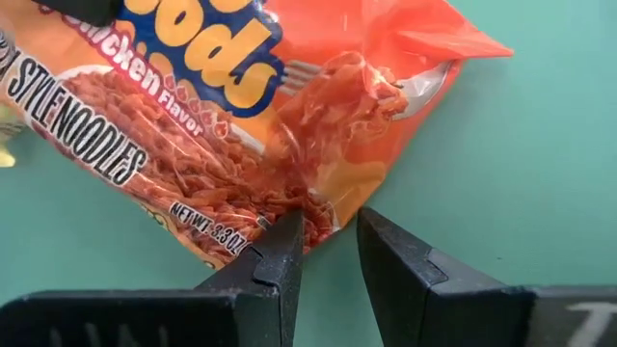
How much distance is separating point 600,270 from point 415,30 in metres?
0.088

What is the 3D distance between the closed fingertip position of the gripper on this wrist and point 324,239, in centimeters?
0.7

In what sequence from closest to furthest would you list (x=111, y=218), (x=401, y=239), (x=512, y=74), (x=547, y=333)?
1. (x=547, y=333)
2. (x=401, y=239)
3. (x=512, y=74)
4. (x=111, y=218)

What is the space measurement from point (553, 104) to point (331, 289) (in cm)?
9.6

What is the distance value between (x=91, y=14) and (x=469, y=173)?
0.418 ft

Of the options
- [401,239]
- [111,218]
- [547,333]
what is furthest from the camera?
[111,218]

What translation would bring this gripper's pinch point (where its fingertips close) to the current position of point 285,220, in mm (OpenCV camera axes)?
(-17, -5, -16)

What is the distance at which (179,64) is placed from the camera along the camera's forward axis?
96 millimetres

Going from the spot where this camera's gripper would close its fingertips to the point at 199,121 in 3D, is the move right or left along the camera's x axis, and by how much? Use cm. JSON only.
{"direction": "left", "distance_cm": 4.4}

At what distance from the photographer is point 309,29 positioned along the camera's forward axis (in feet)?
0.301

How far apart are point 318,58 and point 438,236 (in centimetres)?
6.8

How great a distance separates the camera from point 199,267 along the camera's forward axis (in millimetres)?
124

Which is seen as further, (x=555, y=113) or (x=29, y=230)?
(x=29, y=230)

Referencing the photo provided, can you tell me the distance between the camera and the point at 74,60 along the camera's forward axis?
98 millimetres

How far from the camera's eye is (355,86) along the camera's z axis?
8.9 centimetres

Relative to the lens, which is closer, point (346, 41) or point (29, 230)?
point (346, 41)

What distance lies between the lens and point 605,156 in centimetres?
9.4

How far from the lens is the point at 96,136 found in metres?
0.098

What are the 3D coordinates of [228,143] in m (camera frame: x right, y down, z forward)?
(-0.024, -0.010, 0.097)

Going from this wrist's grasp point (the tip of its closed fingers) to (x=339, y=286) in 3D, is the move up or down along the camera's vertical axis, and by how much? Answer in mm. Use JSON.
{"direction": "down", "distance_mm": 21}

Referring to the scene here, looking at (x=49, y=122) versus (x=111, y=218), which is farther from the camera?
(x=111, y=218)

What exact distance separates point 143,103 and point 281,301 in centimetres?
7.4

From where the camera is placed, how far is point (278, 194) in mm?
100

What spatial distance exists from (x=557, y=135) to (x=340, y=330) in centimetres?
9.5

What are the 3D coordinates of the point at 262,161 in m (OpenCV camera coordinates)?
(-0.014, -0.004, 0.098)

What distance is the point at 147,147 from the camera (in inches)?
3.82

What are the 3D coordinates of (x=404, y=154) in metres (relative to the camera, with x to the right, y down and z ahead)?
(0.034, -0.007, 0.111)
